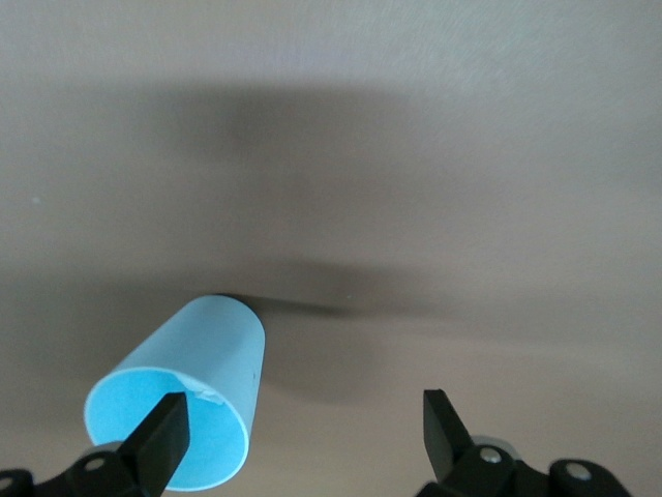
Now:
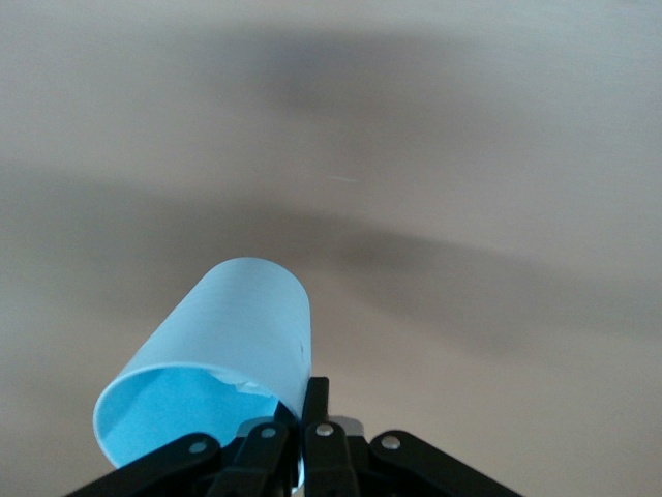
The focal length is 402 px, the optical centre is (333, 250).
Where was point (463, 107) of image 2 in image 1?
[130, 123]
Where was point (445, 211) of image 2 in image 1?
[148, 227]
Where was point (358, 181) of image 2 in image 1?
[58, 205]
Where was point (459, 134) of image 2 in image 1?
[135, 149]
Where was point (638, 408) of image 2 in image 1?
[385, 404]
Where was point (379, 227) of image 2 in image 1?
[93, 250]
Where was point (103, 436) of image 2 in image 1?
moved
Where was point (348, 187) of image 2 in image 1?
[51, 212]
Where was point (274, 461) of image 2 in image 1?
on the gripper
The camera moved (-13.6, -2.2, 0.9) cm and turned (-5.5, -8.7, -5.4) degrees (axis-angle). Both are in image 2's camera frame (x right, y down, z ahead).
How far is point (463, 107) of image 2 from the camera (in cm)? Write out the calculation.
Match in image 1: (130, 123)
Lens distortion: small
Corrected for the turn = (130, 123) rotated by (5.5, 8.7, 5.4) degrees = (210, 73)
Disparity in x = 210 - 463 = -253 px
Pixels from centre = 210 - 333 = -123 px
Depth = (focal length · move right - pixels from centre · move ahead) / disparity = (402 · (-13.6) - (-123) · 0.9) / (-253) = (-5467.2 - (-110.7)) / (-253) = -5356.5 / (-253) = 21.2 cm
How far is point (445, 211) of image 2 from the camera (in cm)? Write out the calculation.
Match in image 1: (148, 227)
Lens distortion: small
Corrected for the turn = (148, 227) rotated by (5.5, 8.7, 5.4) degrees = (220, 176)
Disparity in x = 220 - 445 = -225 px
Pixels from centre = 220 - 333 = -113 px
Depth = (focal length · move right - pixels from centre · move ahead) / disparity = (402 · (-13.6) - (-113) · 0.9) / (-225) = (-5467.2 - (-101.7)) / (-225) = -5365.5 / (-225) = 23.8 cm
